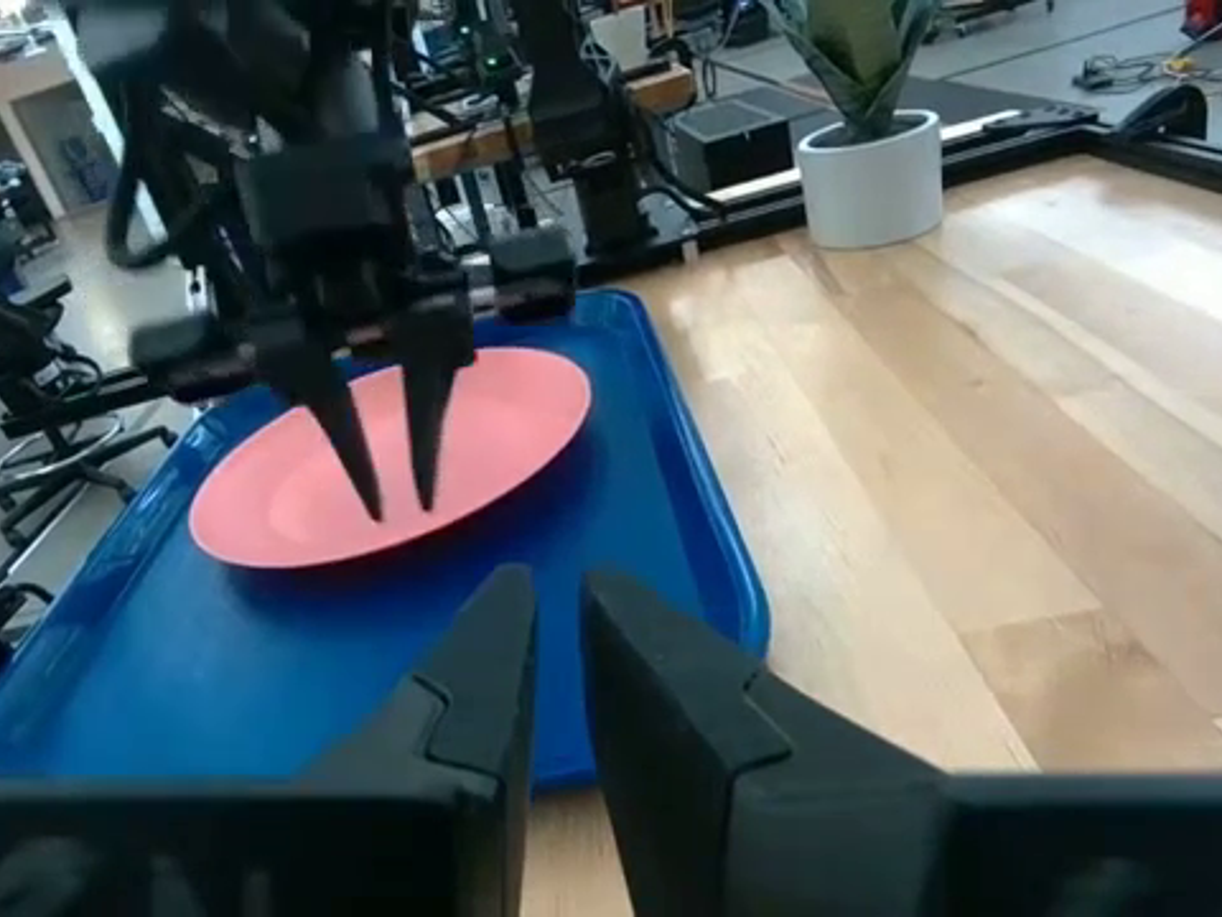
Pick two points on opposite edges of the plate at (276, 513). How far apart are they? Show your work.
True size ≈ 25.2 cm
Edge pixels: (195, 535), (585, 379)
Size in the image = √((585 − 195)² + (535 − 379)²) = 420 px
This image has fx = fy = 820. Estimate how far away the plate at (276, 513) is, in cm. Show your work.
Depth = focal length × true size ÷ size in the image = 820 × 25.2 ÷ 420 = 49.2 cm
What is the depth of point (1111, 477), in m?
0.327
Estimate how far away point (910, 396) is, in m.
0.420
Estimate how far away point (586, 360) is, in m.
0.575
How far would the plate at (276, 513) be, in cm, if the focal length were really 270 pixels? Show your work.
Depth = focal length × true size ÷ size in the image = 270 × 25.2 ÷ 420 = 16.2 cm
